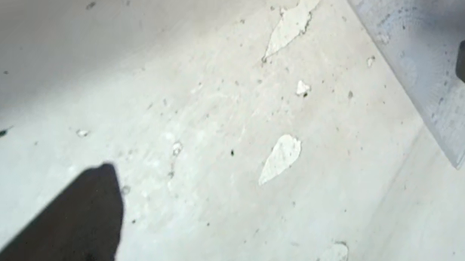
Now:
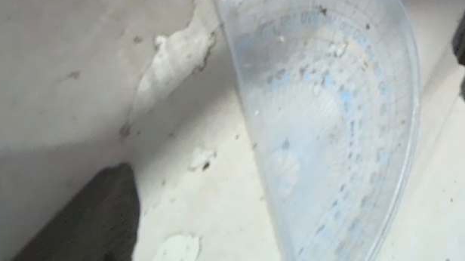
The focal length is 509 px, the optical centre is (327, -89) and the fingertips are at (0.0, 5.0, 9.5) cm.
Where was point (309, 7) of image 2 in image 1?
[366, 6]
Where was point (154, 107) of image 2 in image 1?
[278, 50]
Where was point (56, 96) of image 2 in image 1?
[234, 31]
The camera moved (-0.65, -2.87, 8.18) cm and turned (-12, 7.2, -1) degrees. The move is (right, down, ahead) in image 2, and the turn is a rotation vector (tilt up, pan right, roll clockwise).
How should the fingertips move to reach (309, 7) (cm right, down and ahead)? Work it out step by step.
Same point in image 1: (366, 6)
Lens distortion: small
Without the rotation = (366, 6) rotated by (12, -7.2, 1) degrees = (301, -102)
Parallax in y = -102 − 7 = -109 px
Pixels from centre = -102 − (-89) = -13 px
Depth = (focal length × move down − pixels from centre × move ahead) ÷ parallax = (509 × (-2.87) − (-13) × 8.18) ÷ (-109) = (-1460.83 − (-106.34)) ÷ (-109) = -1354.49 ÷ (-109) = 12.4 cm
Right of the camera = (x − centre x) × depth ÷ focal length = (309 − 327) × 12.4 ÷ 509 = -0.4 cm
Down from the camera = (y − centre y) × depth ÷ focal length = (7 − (-89)) × 12.4 ÷ 509 = 2.3 cm
From the fingertips = (right, down, depth) − fingertips = (-0.4, 2.3, 12.4) − (0.0, 5.0, 9.5) = (-0.4, -2.7, 2.9) cm
Would the fingertips close on that exact spot? no
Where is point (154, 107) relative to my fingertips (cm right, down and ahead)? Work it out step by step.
Same point in image 1: (278, 50)
Lens distortion: small
Without the rotation = (278, 50) rotated by (12, -7.2, 1) degrees = (213, -60)
Parallax in y = -60 − 107 = -167 px
Pixels from centre = -60 − (-89) = 29 px
Depth = (focal length × move down − pixels from centre × move ahead) ÷ parallax = (509 × (-2.87) − 29 × 8.18) ÷ (-167) = (-1460.83 − 237.22) ÷ (-167) = -1698.05 ÷ (-167) = 10.2 cm
Right of the camera ≈ -3.5 cm
Down from the camera ≈ 3.7 cm
From the fingertips = (right, down, depth) − fingertips = (-3.5, 3.7, 10.2) − (0.0, 5.0, 9.5) = (-3.5, -1.3, 0.7) cm
Would the fingertips close on that exact spot? maybe
